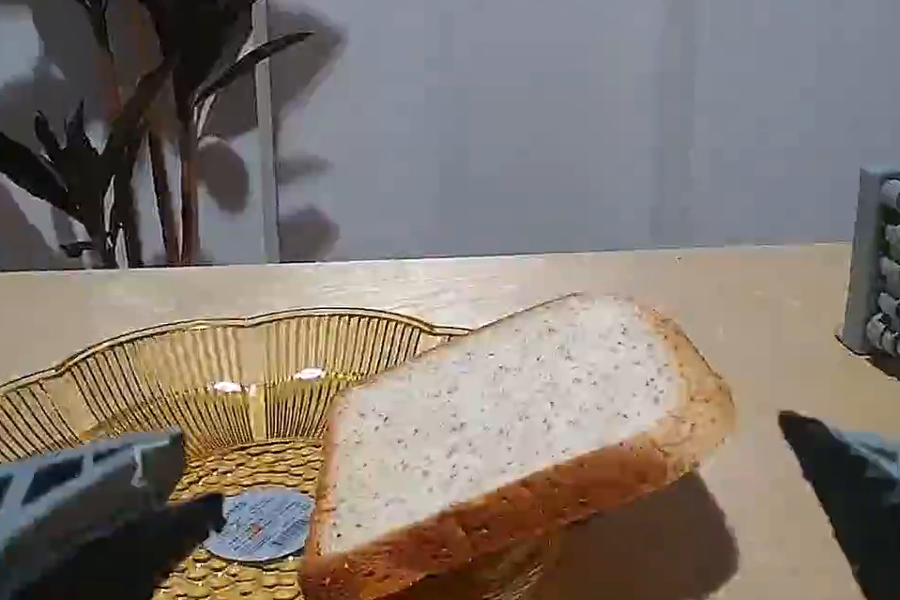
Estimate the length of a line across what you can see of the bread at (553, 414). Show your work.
Physical span ≈ 12.8 cm
Endpoints: (317, 505), (702, 358)
Apparent span = √((702 − 317)² + (505 − 358)²) = 412 px
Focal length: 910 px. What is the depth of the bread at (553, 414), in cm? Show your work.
Depth = focal length × physical span / apparent span = 910 × 12.8 / 412 = 28.3 cm
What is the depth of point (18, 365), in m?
0.41
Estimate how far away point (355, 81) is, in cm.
179.9
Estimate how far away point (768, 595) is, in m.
0.26
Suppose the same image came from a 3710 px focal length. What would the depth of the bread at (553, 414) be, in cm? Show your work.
Depth = focal length × physical span / apparent span = 3710 × 12.8 / 412 = 115.3 cm
